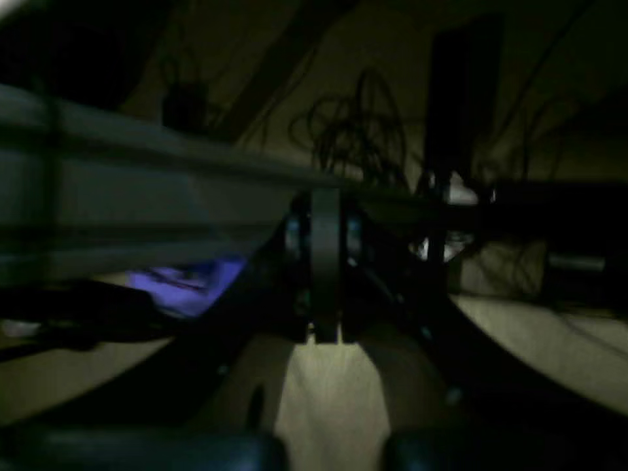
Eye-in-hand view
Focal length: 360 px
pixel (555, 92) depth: 56.9 cm.
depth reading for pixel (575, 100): 55.3 cm.
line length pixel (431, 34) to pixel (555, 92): 25.5 cm.
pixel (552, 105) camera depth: 57.1 cm.
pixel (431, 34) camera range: 67.1 cm.
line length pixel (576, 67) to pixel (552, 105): 7.0 cm.
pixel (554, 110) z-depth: 57.0 cm.
